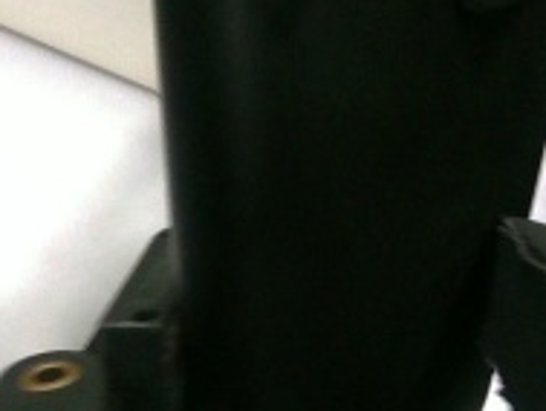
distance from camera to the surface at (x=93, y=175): 0.28 meters
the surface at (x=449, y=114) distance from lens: 0.08 meters
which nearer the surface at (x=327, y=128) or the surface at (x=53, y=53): the surface at (x=327, y=128)
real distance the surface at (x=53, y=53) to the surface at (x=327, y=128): 0.31 meters
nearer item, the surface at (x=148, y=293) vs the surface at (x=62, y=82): the surface at (x=148, y=293)
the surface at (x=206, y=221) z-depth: 0.07 meters
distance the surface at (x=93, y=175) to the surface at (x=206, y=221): 0.23 meters
